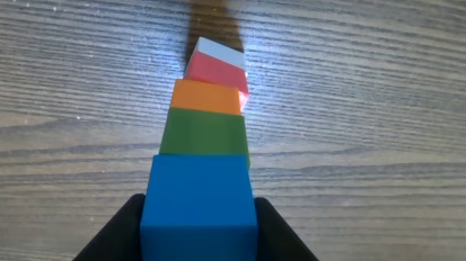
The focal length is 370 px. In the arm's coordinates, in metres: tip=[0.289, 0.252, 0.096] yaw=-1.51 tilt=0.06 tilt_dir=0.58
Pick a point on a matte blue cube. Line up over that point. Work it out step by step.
Matte blue cube: at (198, 216)
Where the gripper would land: (202, 214)
Gap right in the image: about -0.001 m
Gap up in the image: about 0.012 m
Image right, in the arm's axes = (cos(yaw), sin(yaw)) = (cos(-1.51), sin(-1.51)) = (0.061, -0.998)
Image up, in the arm's axes = (-sin(yaw), cos(yaw)) = (0.998, 0.061)
Move = gap right * image right + gap up * image up = -0.001 * (0.061, -0.998) + 0.012 * (0.998, 0.061) = (0.012, 0.002) m
Target = tip + move = (0.289, 0.252) + (0.012, 0.002) = (0.301, 0.254) m
Distance to move = sqrt(0.012^2 + 0.002^2) = 0.012 m
Lined up before moving (within 0.02 m)? 0.012 < 0.02, so yes
